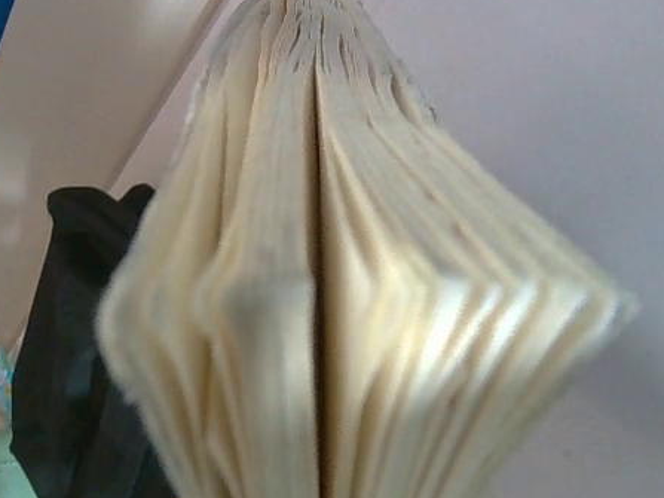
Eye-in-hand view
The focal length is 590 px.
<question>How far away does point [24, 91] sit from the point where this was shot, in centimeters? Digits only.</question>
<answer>50.9</answer>
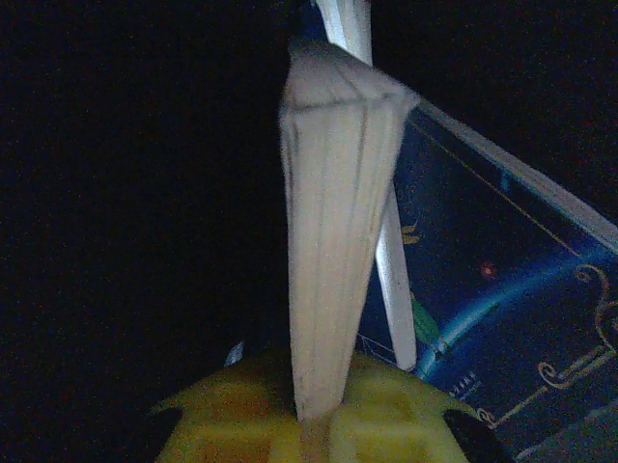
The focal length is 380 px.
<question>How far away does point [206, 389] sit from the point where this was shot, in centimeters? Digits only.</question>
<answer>7.0</answer>
